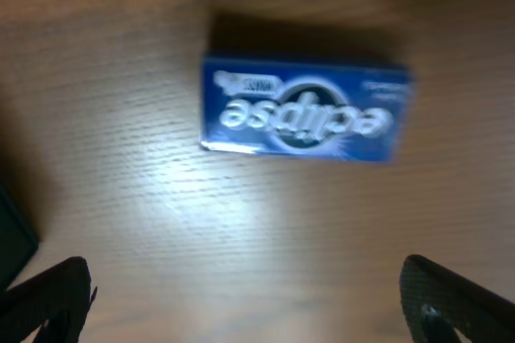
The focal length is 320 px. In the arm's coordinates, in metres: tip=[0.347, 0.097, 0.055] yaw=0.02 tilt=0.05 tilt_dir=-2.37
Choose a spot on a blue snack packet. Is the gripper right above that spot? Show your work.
Blue snack packet: at (287, 107)
Spot straight below the gripper: (246, 168)
Gap right in the image: about 0.015 m
Gap up in the image: about 0.040 m
Image right, in the arm's axes = (cos(yaw), sin(yaw)) = (cos(0.02), sin(0.02)) = (1.000, 0.020)
Image up, in the arm's axes = (-sin(yaw), cos(yaw)) = (-0.020, 1.000)
Move = gap right * image right + gap up * image up = 0.015 * (1.000, 0.020) + 0.040 * (-0.020, 1.000) = (0.014, 0.040) m
Target = tip + move = (0.347, 0.097) + (0.014, 0.040) = (0.361, 0.137) m
Length of the move = sqrt(0.014^2 + 0.040^2) = 0.042 m
Lined up (within 0.02 m)? 0.042 >= 0.02, so no
